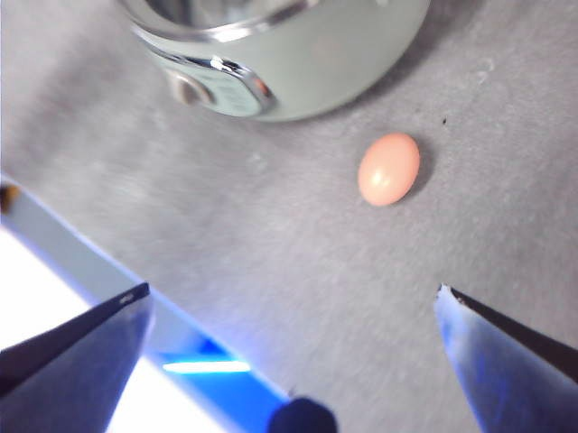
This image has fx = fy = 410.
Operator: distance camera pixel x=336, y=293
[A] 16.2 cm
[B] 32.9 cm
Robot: B
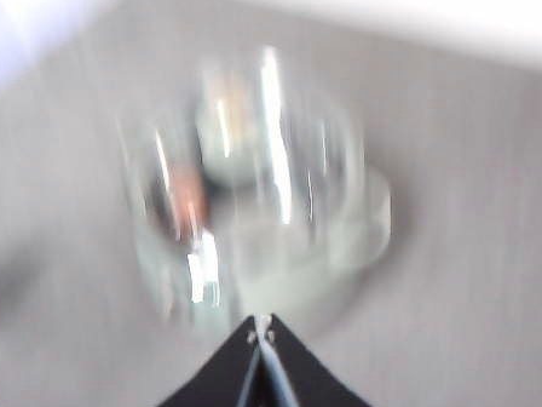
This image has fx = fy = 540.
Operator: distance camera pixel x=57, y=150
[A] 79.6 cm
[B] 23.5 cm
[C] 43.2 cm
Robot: A
